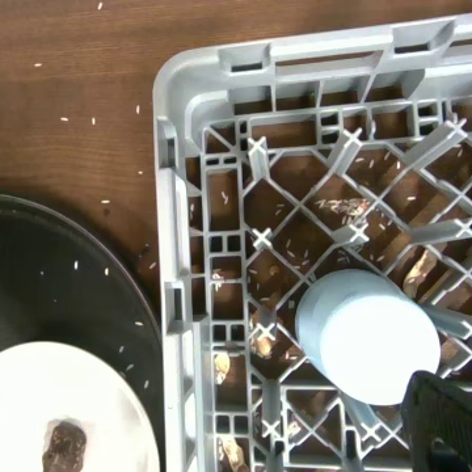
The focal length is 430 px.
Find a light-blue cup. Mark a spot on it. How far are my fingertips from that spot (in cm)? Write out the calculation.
Where the fingertips would meet: pixel (189, 391), depth ≈ 9.5 cm
Light-blue cup: pixel (367, 334), depth ≈ 21.1 cm
Forward = object depth - fingertip depth = 21.1 - 9.5 = 11.6 cm
Right of the fingertips ≈ 8.8 cm
Down from the fingertips ≈ 1.5 cm
Total distance = sqrt(forward^2 + right^2 + down^2) = sqrt(11.6^2 + 8.8^2 + 1.5^2) = 14.6 cm
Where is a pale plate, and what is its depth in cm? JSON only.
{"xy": [53, 384], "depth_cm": 35.4}
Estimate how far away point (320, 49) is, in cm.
23.6
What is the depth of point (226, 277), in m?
0.330
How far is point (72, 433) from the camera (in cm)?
34.9
